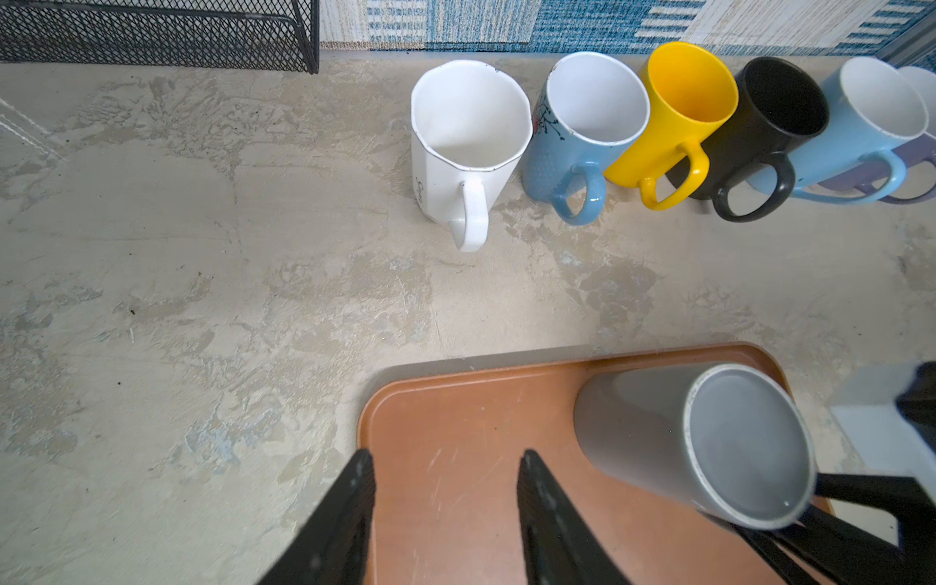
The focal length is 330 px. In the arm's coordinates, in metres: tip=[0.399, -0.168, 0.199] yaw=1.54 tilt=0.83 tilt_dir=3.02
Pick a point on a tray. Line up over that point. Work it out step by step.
Tray: pixel (446, 431)
Going straight down, the gripper lands at: (422, 435)
Offset right in the image ≈ 0.020 m
Offset up in the image ≈ 0.003 m
Image right, in the arm's axes = (cos(yaw), sin(yaw)) = (cos(1.54), sin(1.54)) = (0.031, 1.000)
Image up, in the arm's axes = (-sin(yaw), cos(yaw)) = (-1.000, 0.031)
Move = offset right · image right + offset up · image up = 0.020 · (0.031, 1.000) + 0.003 · (-1.000, 0.031) = (-0.002, 0.020) m
Target = tip + move = (0.399, -0.168) + (-0.002, 0.020) = (0.397, -0.148) m
Length of the move = √((-0.002)² + 0.020²) = 0.02010 m
Lined up already (within 0.02 m)? 0.02010 ≥ 0.02, so no
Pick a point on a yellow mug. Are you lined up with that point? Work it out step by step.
Yellow mug: pixel (690, 84)
Going straight down, the gripper lands at: (422, 435)
Offset right in the image ≈ 0.233 m
Offset up in the image ≈ 0.276 m
Image right, in the arm's axes = (cos(yaw), sin(yaw)) = (cos(1.54), sin(1.54)) = (0.031, 1.000)
Image up, in the arm's axes = (-sin(yaw), cos(yaw)) = (-1.000, 0.031)
Move = offset right · image right + offset up · image up = 0.233 · (0.031, 1.000) + 0.276 · (-1.000, 0.031) = (-0.269, 0.242) m
Target = tip + move = (0.399, -0.168) + (-0.269, 0.242) = (0.130, 0.074) m
Length of the move = √((-0.269)² + 0.242²) = 0.362 m
Lined up (within 0.02 m)? 0.362 ≥ 0.02, so no
